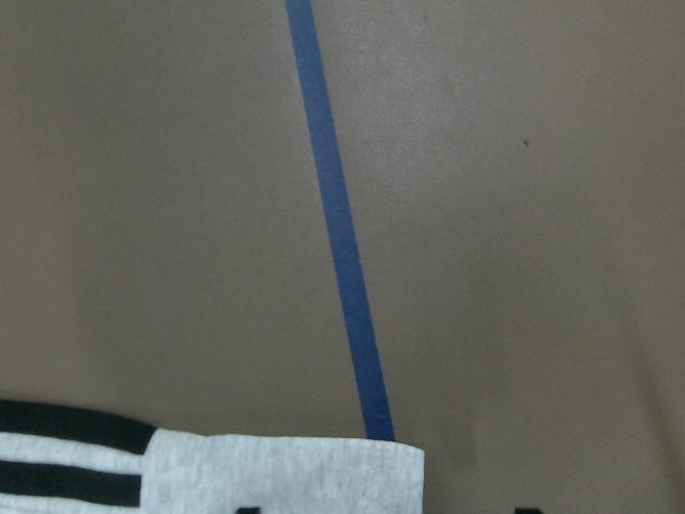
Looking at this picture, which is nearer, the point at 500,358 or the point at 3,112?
the point at 500,358

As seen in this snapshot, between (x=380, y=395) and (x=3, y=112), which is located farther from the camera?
(x=3, y=112)

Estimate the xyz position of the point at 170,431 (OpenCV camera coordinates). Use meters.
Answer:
(-0.065, 0.066, 0.185)

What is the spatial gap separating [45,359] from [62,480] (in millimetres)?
45

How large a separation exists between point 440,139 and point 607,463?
0.133 m

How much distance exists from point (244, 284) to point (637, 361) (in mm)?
148

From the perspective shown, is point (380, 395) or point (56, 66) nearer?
point (380, 395)

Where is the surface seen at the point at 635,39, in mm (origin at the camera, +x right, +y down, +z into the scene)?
(116, -86, 196)

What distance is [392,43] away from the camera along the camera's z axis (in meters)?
0.200

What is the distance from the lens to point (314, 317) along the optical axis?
0.615 ft

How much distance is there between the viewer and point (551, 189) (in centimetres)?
18.9

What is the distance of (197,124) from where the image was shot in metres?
0.200

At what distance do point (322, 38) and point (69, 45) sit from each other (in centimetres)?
10.7

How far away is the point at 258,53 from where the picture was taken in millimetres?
203

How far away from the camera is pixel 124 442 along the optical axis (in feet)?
0.598

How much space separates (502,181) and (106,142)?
0.520ft

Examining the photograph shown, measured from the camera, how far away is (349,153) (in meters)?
0.195

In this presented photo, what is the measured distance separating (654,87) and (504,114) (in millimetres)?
59

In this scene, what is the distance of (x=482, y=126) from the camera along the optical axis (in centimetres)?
19.4

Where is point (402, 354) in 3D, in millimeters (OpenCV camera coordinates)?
(22, 37, 184)

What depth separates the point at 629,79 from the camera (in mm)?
193
